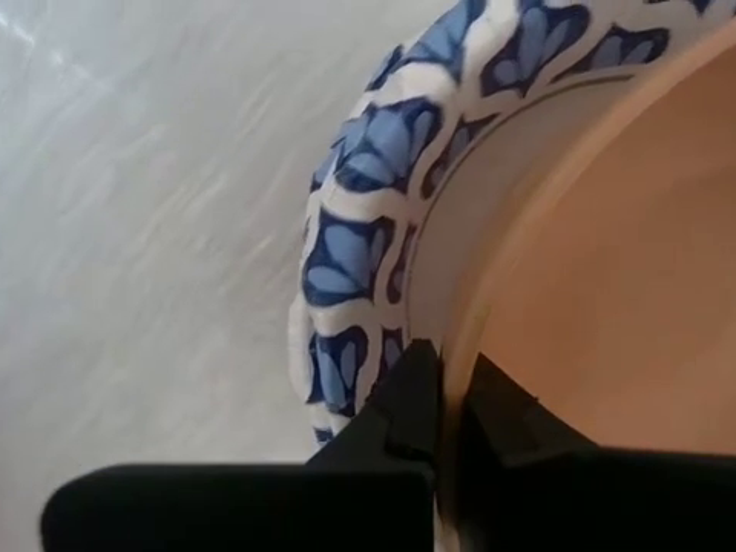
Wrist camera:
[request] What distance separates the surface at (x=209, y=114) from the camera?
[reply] Estimated at 18.9cm.
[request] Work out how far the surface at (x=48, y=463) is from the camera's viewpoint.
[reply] That's 19.6cm.
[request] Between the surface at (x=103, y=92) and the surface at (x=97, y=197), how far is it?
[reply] I get 3.9cm.
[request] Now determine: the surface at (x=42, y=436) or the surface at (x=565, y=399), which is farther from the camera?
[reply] The surface at (x=42, y=436) is the more distant one.
